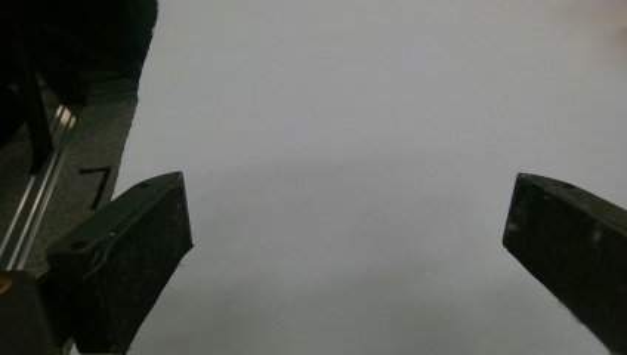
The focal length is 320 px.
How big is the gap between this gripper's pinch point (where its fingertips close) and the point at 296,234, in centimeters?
5.9

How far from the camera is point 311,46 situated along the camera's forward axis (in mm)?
266

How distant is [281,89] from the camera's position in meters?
0.234

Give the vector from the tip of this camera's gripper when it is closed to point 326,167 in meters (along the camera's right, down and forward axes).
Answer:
(-0.003, -0.008, 0.076)

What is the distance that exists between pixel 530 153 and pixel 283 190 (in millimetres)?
148

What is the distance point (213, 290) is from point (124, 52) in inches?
43.28

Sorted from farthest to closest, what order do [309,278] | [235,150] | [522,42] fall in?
[522,42] > [235,150] > [309,278]

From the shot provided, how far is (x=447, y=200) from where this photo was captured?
0.171 m

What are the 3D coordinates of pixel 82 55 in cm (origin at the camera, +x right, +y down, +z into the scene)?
(-71.6, -37.8, 98.4)

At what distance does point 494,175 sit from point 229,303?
6.13 inches

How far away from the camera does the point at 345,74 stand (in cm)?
24.3

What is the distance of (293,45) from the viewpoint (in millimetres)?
269

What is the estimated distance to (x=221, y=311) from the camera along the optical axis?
140 mm

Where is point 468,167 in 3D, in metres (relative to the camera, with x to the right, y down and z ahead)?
(0.089, -0.006, 0.185)

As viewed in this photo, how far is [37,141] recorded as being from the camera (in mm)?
902

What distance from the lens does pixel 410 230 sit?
0.528 feet

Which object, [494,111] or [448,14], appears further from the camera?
[448,14]

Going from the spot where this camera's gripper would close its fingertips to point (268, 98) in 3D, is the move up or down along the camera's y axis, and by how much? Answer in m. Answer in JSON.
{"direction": "up", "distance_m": 0.058}

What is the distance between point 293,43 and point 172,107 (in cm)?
11.3

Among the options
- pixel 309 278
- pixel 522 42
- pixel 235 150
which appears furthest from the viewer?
pixel 522 42

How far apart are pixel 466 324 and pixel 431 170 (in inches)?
3.26

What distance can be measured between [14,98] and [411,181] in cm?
117.6

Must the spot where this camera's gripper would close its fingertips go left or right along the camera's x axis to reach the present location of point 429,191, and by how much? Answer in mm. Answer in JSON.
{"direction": "right", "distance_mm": 53}

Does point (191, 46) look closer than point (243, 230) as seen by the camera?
No

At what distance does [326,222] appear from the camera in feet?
0.541

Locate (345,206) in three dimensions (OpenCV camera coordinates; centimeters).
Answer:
(1.7, 1.5, 17.1)
